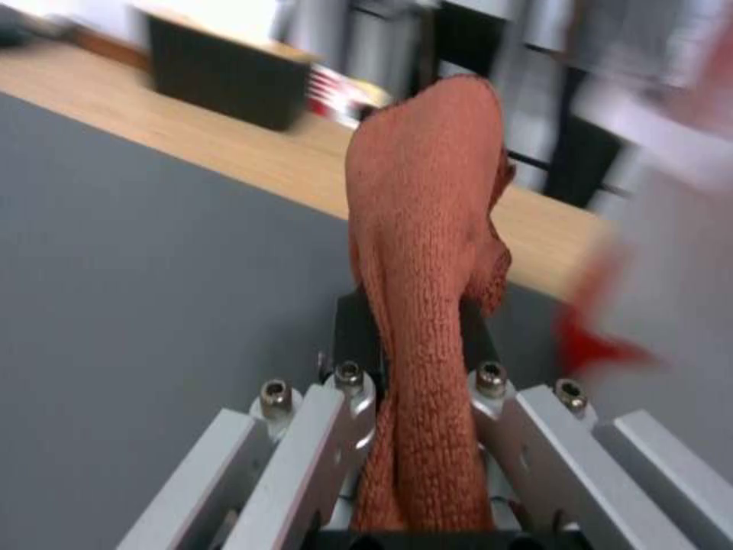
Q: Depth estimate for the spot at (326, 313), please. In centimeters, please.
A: 29.9
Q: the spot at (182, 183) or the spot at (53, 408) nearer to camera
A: spot at (53, 408)
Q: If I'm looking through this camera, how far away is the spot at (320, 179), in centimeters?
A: 45.2
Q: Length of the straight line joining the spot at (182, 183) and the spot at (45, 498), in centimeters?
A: 26.1
